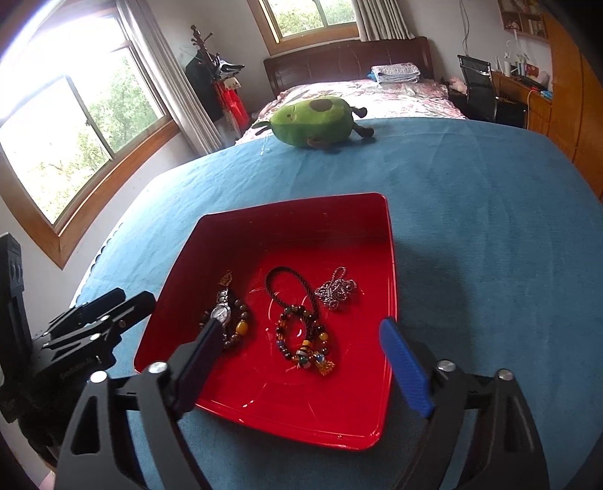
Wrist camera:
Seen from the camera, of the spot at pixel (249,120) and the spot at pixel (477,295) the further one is the spot at pixel (249,120).
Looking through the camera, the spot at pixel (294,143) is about 471 mm away.
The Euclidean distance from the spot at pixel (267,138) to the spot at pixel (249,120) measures 1835 mm.
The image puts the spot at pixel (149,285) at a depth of 361 mm.
